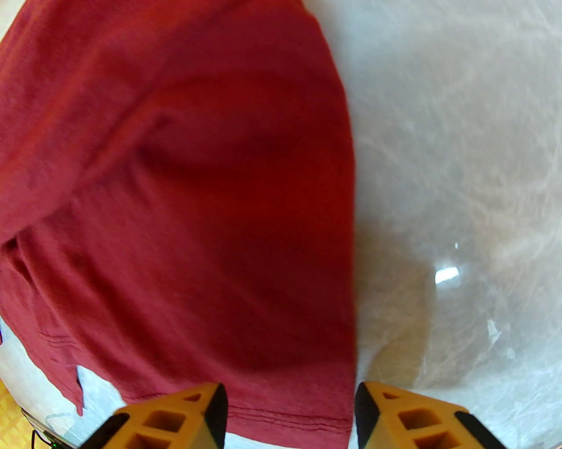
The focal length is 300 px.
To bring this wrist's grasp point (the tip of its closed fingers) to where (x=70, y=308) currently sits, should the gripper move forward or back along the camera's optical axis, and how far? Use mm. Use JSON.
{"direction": "forward", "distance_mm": 27}

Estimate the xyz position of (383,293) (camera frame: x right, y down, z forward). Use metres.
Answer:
(0.030, 0.016, 0.084)

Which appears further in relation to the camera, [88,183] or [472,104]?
[88,183]

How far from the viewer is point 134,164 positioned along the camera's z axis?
0.289 ft

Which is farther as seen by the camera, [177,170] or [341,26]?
[177,170]

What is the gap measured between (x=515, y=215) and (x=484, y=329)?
4.0 cm

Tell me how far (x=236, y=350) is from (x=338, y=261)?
0.05 m

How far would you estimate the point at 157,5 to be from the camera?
0.227ft

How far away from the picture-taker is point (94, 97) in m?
0.08

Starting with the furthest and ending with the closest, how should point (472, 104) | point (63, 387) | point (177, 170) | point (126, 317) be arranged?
point (63, 387) > point (126, 317) > point (177, 170) > point (472, 104)

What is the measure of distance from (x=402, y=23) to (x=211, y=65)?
0.06 metres

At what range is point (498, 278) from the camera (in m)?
0.07

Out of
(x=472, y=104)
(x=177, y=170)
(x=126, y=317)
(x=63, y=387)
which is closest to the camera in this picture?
(x=472, y=104)

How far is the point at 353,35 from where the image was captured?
0.07 meters

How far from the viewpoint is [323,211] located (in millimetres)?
81

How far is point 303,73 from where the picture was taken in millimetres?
71

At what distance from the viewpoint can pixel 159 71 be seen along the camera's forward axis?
0.254ft

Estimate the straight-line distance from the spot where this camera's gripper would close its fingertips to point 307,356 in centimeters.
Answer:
1.2

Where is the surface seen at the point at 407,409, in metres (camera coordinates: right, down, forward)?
(0.034, 0.047, 0.066)

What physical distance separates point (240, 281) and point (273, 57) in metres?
0.07

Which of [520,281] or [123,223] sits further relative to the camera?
[123,223]

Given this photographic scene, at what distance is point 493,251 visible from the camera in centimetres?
7.2

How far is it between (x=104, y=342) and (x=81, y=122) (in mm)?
103

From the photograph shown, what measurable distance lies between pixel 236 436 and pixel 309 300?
93 mm

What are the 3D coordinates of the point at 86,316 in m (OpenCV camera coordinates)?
(-0.097, 0.038, 0.116)

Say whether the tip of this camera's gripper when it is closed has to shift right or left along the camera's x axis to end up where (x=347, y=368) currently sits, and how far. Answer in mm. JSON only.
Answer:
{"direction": "right", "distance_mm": 20}

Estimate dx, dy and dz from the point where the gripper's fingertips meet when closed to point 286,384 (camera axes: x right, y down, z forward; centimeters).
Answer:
(-0.1, 0.4, 0.9)
